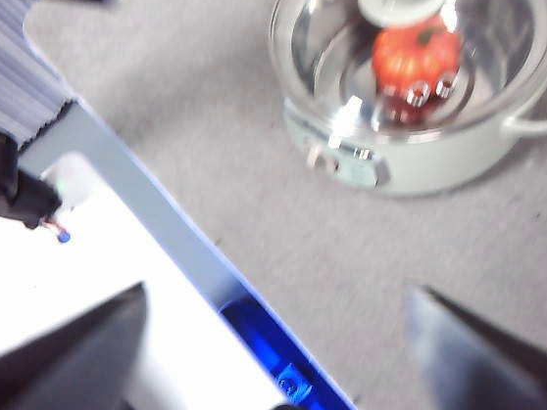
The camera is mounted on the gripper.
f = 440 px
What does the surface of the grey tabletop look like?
Mottled, with faint lighter speckles
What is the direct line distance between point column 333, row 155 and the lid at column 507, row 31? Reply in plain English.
Around 20.5 cm.
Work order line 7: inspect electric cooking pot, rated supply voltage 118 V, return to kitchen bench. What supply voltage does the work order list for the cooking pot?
118 V
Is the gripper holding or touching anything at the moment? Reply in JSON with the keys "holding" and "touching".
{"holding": null, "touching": null}
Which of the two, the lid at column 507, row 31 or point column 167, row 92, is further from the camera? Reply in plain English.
Point column 167, row 92 is farther.
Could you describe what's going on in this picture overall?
A pale round pot with a clear lid sits on a mottled grey surface, and a small orange-red pumpkin shape shows through the glass. To the left is a bright white area with a grey border and a vivid blue section. Two blurry dark shapes, probably the gripper's fingers, poke in from the lower edges.
